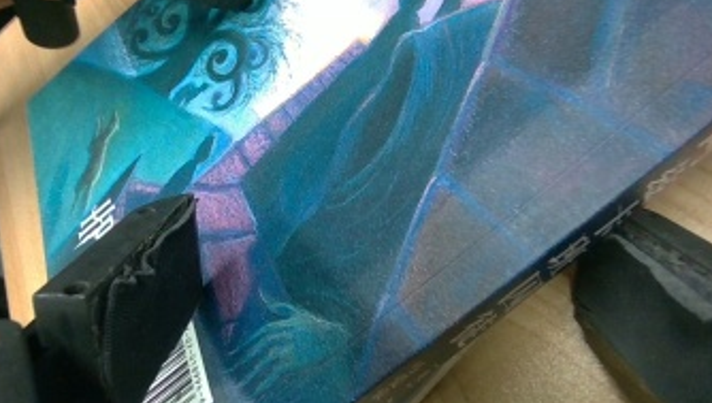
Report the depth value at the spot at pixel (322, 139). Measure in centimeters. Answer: Depth: 9.8 centimeters.
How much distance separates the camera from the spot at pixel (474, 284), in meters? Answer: Its depth is about 0.074 meters.
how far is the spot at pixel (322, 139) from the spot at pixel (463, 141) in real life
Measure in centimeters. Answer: Around 3.0 centimeters, point to point.
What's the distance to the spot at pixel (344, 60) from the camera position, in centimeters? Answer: 10.3 centimeters.
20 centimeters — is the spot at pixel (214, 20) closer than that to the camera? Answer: yes
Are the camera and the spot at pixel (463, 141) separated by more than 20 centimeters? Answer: no
